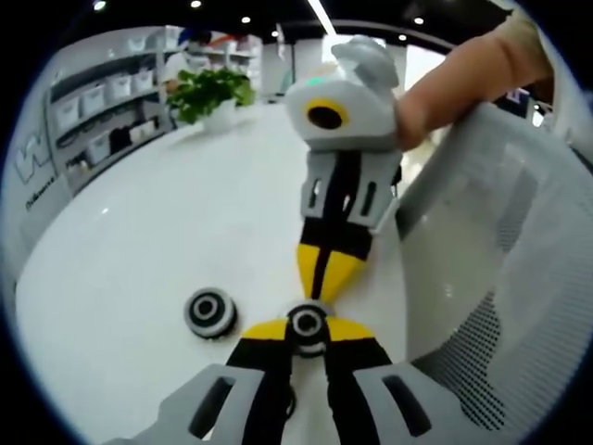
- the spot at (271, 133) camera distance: 564 millimeters.
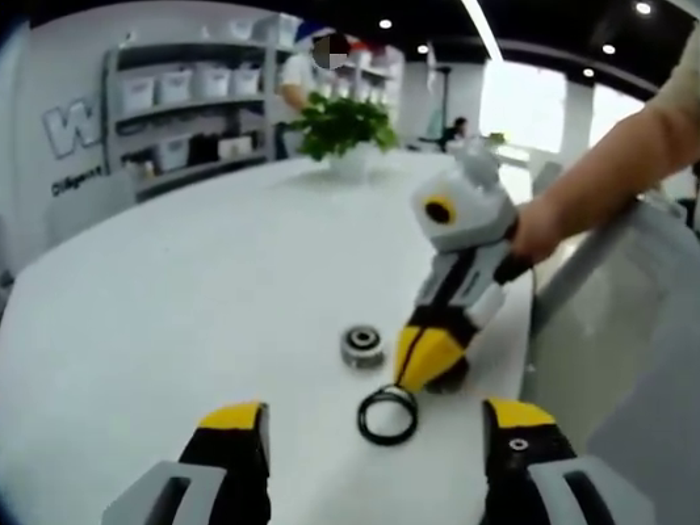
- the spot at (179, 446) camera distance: 156 millimeters.
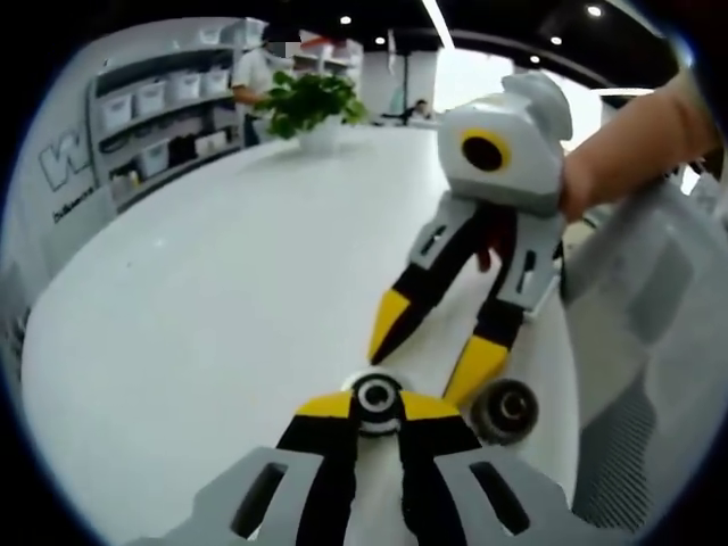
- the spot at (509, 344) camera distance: 103 millimeters.
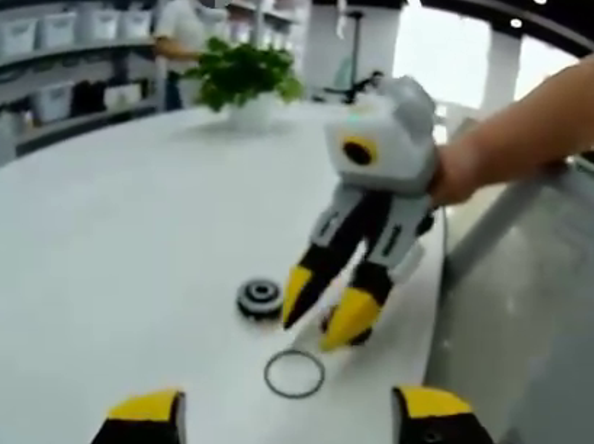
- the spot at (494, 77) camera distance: 3754 millimeters.
